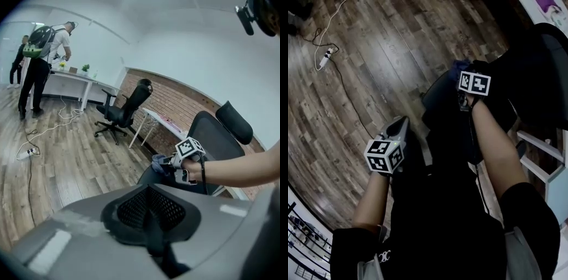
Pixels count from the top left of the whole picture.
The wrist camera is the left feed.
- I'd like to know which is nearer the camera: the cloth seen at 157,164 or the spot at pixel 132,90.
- the cloth seen at 157,164
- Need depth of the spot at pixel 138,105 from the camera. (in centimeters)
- 116.5 centimeters
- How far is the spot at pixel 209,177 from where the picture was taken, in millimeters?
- 193 millimeters
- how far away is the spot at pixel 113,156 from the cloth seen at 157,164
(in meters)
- 0.906 meters
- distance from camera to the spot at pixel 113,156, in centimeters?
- 112.9 centimeters
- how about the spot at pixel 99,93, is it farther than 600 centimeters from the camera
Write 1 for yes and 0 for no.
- 0
